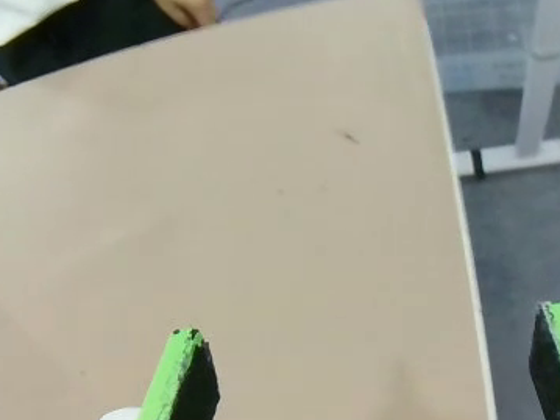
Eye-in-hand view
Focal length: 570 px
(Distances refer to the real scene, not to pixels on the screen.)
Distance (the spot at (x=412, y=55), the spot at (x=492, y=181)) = 1026 millimeters
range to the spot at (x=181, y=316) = 402 millimeters
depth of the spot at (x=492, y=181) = 1364 millimeters
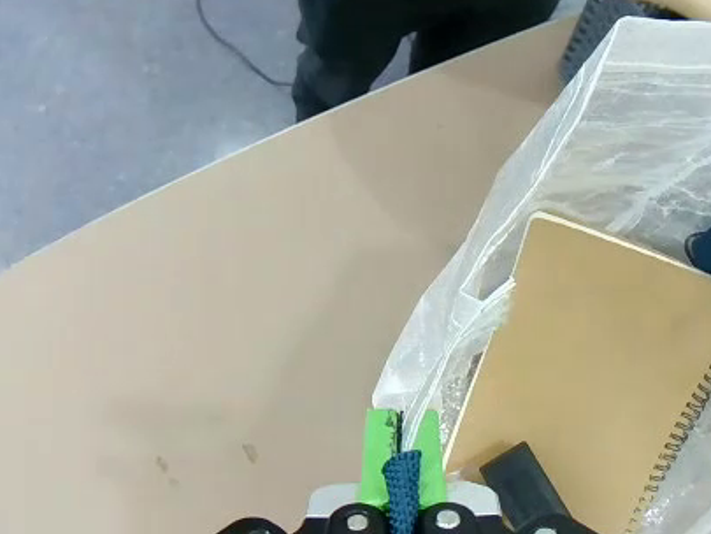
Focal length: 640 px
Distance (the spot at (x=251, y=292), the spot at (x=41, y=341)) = 155 millimeters
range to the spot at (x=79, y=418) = 394 millimeters
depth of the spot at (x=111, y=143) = 1387 millimeters
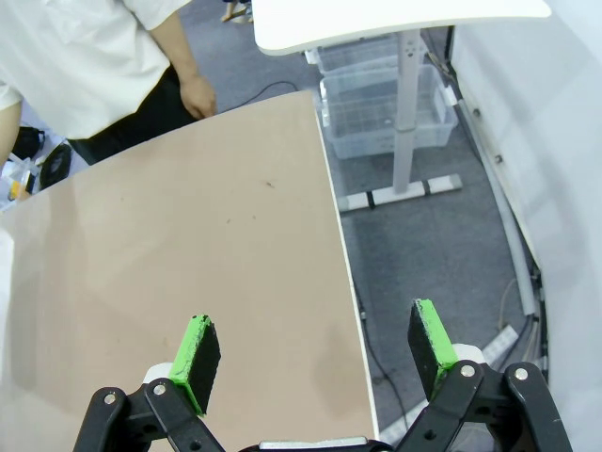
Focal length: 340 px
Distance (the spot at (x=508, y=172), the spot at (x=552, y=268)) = 477 millimeters
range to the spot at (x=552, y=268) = 1010 millimeters
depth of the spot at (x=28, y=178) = 2086 millimeters
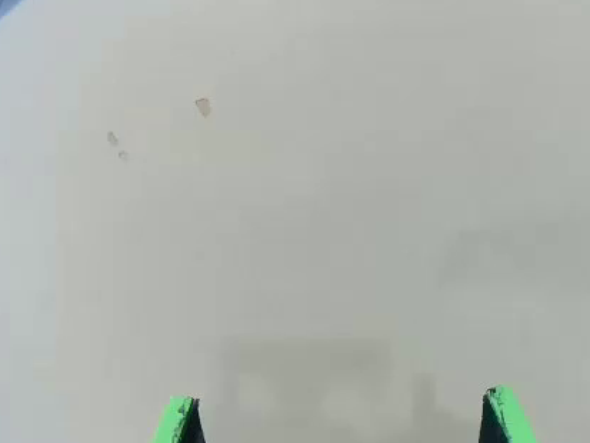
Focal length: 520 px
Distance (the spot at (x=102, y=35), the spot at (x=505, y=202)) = 267 millimeters
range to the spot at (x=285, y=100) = 276 millimeters
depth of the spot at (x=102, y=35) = 312 millimeters
